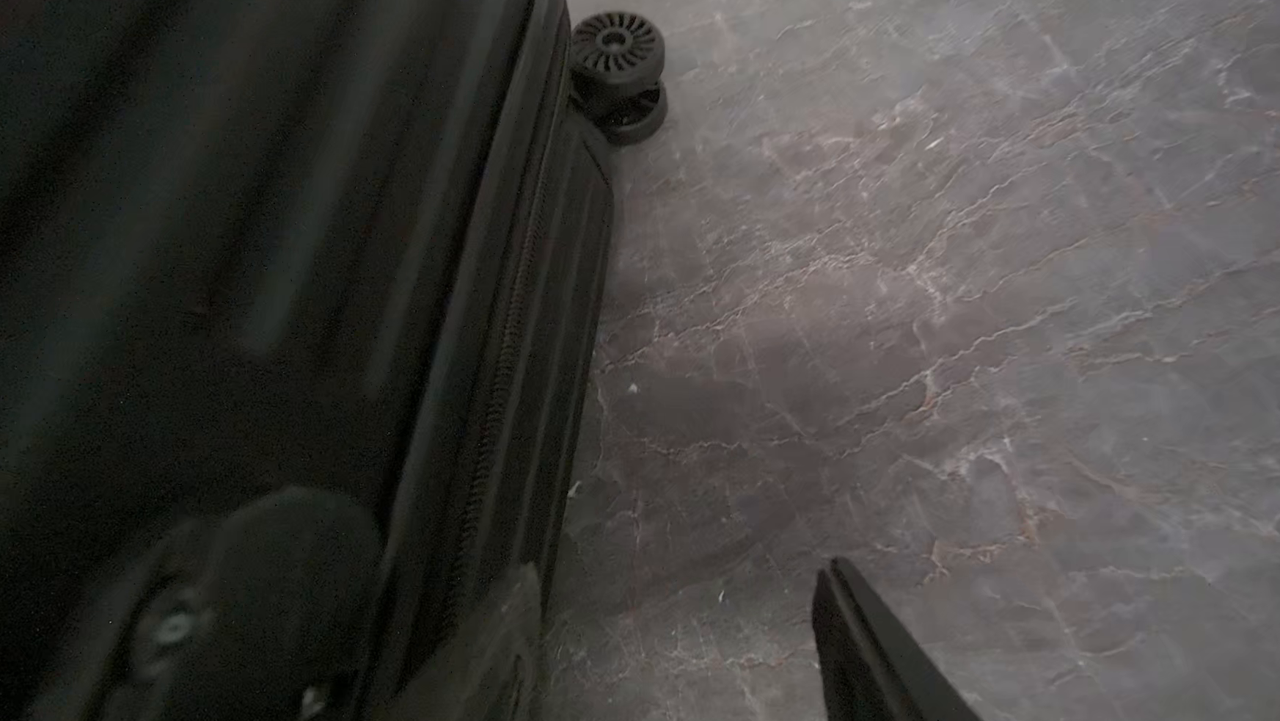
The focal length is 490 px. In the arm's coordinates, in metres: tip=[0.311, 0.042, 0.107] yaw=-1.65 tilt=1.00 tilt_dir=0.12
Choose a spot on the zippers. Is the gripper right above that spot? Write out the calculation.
Zippers: pixel (511, 354)
Going straight down, the gripper lands at: (762, 615)
Gap right in the image ≈ -0.066 m
Gap up in the image ≈ 0.069 m
Image right, in the arm's axes = (cos(yaw), sin(yaw)) = (cos(-1.65), sin(-1.65)) = (-0.079, -0.997)
Image up, in the arm's axes = (-sin(yaw), cos(yaw)) = (0.997, -0.079)
Move = gap right × image right + gap up × image up = -0.066 × (-0.079, -0.997) + 0.069 × (0.997, -0.079) = (0.074, 0.060) m
Goal = tip + move = (0.311, 0.042) + (0.074, 0.060) = (0.385, 0.102) m
Length of the move = √(0.074² + 0.060²) = 0.095 m
Lined up (within 0.02 m)? 0.095 ≥ 0.02, so no
